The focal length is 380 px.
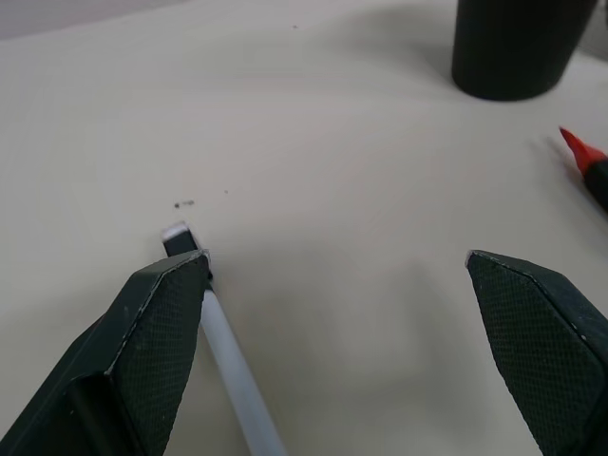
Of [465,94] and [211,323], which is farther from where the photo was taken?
[465,94]

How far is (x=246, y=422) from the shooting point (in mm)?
109

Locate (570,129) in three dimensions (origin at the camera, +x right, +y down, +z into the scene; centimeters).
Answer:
(12.6, -4.7, 17.7)

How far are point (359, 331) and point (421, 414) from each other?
3.6cm

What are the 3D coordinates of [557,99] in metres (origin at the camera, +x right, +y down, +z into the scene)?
(0.132, -0.068, 0.195)

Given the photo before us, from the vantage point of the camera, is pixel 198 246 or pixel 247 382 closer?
pixel 247 382

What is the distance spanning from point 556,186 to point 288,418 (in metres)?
0.140

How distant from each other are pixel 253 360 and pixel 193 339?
0.137 ft

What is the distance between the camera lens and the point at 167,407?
71 millimetres

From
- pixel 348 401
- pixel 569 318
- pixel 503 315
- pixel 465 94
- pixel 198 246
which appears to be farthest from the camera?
pixel 465 94

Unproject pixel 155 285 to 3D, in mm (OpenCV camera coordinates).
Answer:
(-28, 11, 71)

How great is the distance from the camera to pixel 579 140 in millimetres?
164

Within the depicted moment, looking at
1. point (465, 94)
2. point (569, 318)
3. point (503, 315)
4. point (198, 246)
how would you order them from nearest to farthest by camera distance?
point (569, 318) < point (503, 315) < point (198, 246) < point (465, 94)

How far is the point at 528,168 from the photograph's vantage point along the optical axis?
16.4cm

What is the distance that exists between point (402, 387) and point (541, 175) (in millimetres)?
116

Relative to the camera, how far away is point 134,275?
0.077 m

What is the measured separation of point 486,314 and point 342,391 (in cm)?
4.8

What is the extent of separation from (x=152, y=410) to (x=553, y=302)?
75 millimetres

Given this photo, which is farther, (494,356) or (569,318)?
(494,356)

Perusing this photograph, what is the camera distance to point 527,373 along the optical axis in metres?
0.074

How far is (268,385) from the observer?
0.118 meters

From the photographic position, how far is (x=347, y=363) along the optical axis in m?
0.118

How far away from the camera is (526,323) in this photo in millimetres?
75
